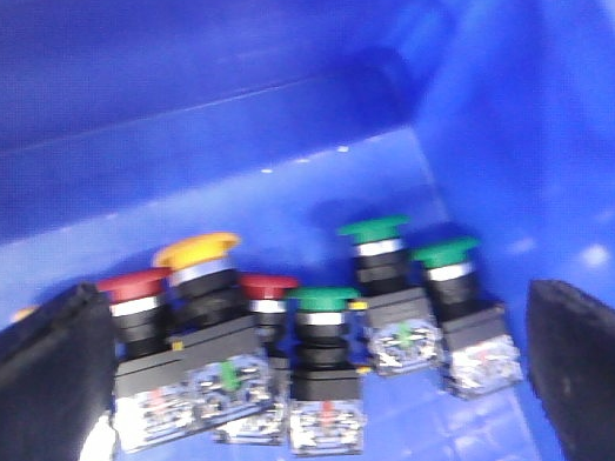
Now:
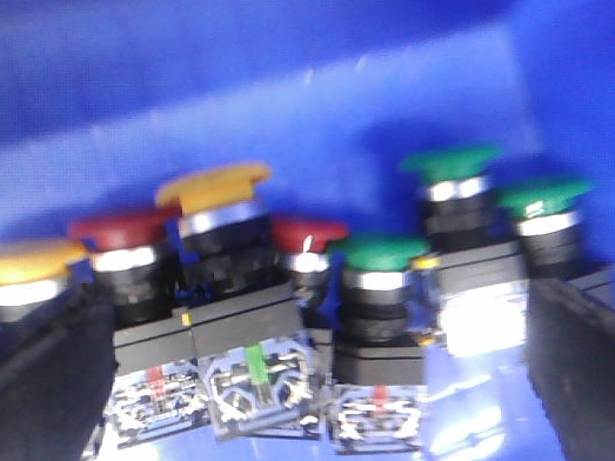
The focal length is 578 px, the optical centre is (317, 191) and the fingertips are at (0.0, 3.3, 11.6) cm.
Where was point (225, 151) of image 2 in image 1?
[206, 227]
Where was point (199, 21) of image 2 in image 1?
[184, 134]
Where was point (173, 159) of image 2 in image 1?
[168, 235]
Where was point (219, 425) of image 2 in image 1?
[202, 421]
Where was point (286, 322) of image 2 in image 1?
[248, 343]
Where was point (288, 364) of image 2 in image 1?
[251, 375]
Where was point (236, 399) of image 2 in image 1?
[214, 401]
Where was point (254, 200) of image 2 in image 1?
[226, 258]
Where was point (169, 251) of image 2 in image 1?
[166, 301]
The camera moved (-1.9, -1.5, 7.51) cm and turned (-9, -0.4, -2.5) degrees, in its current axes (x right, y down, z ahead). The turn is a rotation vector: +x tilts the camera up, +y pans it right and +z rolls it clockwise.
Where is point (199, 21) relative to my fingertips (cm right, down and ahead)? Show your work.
Same point in image 1: (184, 134)
Lens distortion: small, but the point shifts too little to triangulate reliably
Depth ≈ 22.3 cm
Right of the camera = (x - centre x) × depth / focal length = (199 - 317) × 22.3 / 578 = -4.6 cm
Down from the camera = (y - centre y) × depth / focal length = (21 - 191) × 22.3 / 578 = -6.6 cm
From the fingertips = (right, down, depth) - fingertips = (-4.6, -6.6, 22.3) - (0.0, 3.3, 11.6) = (-4.6, -9.9, 10.7) cm
Between the fingers? no
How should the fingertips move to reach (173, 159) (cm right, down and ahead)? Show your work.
Same point in image 1: (168, 235)
Lens distortion: small
Without the rotation = (168, 235) rotated by (9, 0.4, 2.5) degrees = (172, 138)
Disparity in y = 138 - 159 = -21 px
Pixels from centre = 138 - 191 = -53 px
Depth = (focal length × move down - pixels from centre × move ahead) / disparity = (578 × (-1.5) - (-53) × 7.51) / (-21) = (-867 - (-398.03)) / (-21) = -468.97 / (-21) = 22.3 cm
Right of the camera = (x - centre x) × depth / focal length = (173 - 317) × 22.3 / 578 = -5.6 cm
Down from the camera = (y - centre y) × depth / focal length = (159 - 191) × 22.3 / 578 = -1.2 cm
From the fingertips = (right, down, depth) - fingertips = (-5.6, -1.2, 22.3) - (0.0, 3.3, 11.6) = (-5.6, -4.5, 10.7) cm
Between the fingers? no
